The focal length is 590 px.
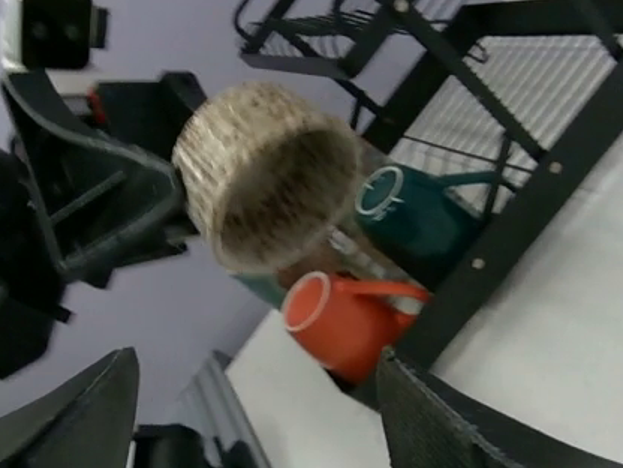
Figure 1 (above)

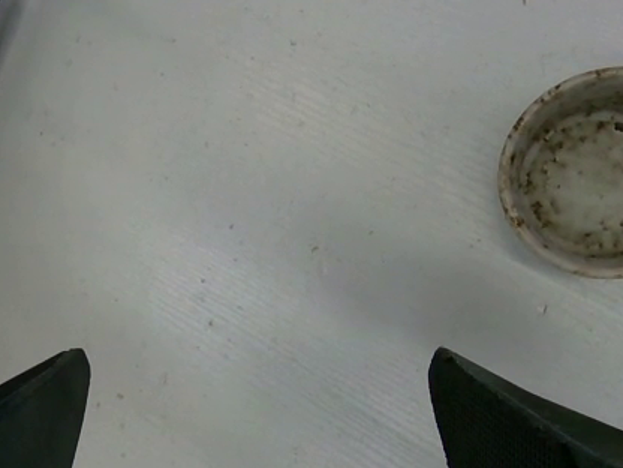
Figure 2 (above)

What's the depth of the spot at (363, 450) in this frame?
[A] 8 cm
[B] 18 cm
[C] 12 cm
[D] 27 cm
[D]
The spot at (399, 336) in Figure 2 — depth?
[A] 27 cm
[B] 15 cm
[A]
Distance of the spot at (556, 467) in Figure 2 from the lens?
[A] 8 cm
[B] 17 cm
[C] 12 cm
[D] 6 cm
[A]
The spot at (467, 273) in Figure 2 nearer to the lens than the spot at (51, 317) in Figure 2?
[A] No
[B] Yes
[B]
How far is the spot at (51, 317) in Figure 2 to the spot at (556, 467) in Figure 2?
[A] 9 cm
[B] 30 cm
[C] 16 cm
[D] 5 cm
[B]
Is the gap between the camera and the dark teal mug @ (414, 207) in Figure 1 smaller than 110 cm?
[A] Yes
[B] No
[A]
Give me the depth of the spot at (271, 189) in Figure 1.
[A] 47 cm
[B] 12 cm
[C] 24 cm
[C]
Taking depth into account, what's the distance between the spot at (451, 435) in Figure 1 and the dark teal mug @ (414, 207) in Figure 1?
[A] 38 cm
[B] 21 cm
[A]
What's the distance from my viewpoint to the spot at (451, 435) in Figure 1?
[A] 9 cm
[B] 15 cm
[A]
